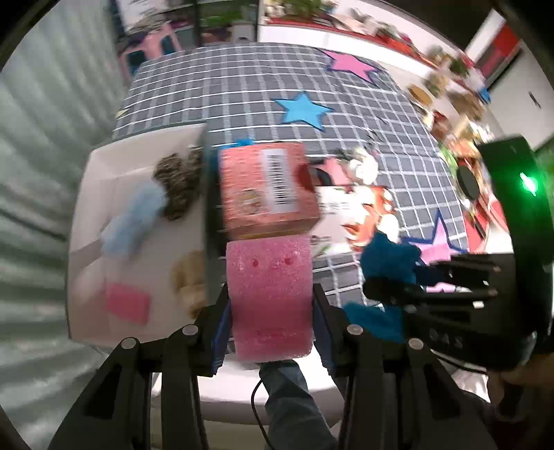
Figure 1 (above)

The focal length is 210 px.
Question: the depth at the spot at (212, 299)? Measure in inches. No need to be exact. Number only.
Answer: 9

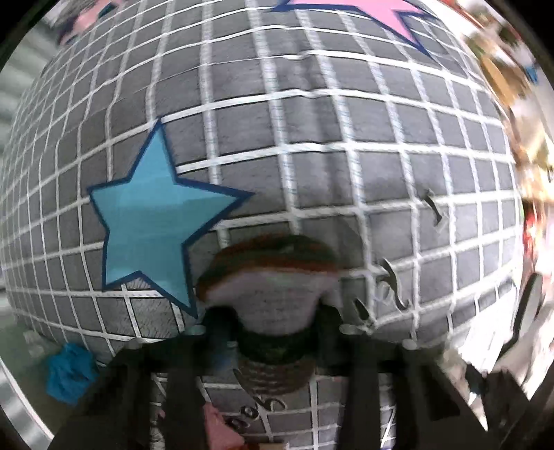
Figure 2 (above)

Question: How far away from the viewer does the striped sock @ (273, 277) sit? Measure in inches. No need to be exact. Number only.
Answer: 3

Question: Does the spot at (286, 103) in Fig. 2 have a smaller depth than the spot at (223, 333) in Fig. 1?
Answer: No.

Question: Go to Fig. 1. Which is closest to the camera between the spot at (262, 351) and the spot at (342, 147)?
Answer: spot at (262, 351)

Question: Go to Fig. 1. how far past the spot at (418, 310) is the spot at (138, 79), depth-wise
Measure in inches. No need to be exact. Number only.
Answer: 11

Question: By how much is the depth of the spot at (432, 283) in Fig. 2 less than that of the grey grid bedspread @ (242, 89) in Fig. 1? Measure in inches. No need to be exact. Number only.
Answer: 11

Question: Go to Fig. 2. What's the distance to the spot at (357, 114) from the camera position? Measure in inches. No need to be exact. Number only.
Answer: 4

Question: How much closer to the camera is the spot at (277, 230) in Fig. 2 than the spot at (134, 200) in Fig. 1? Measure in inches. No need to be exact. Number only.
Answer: 6

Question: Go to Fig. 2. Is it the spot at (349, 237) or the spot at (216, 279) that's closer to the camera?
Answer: spot at (216, 279)

